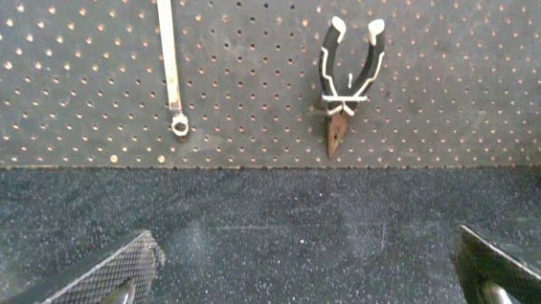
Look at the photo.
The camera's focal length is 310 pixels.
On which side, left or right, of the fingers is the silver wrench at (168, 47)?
Left.
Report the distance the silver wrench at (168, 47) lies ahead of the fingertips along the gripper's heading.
225 mm in the pointing direction.
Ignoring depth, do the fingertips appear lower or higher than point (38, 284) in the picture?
In the picture, the fingertips appear higher than point (38, 284).
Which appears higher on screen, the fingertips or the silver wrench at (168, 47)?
The silver wrench at (168, 47) is higher in the 2D image.
